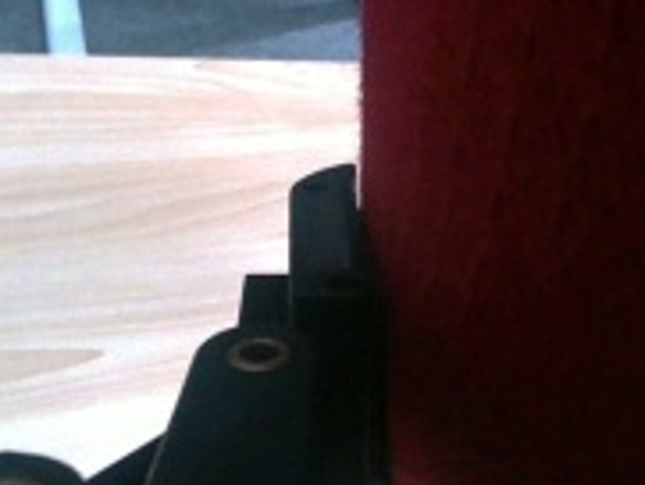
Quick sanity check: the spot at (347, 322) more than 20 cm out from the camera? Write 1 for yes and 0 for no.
0

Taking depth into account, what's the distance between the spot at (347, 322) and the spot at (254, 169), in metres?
approx. 0.302 m

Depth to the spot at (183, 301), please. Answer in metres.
approx. 0.313 m

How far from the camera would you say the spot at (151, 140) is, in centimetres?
approx. 37.7 cm

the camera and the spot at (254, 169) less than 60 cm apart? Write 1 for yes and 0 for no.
1

